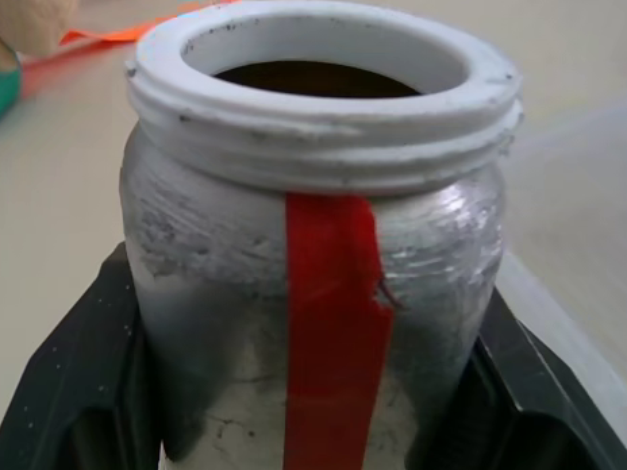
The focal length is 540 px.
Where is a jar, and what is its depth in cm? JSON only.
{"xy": [210, 174], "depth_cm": 5.5}
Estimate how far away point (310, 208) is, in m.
0.053
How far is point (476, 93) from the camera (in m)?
0.055
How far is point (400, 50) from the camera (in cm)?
6.5
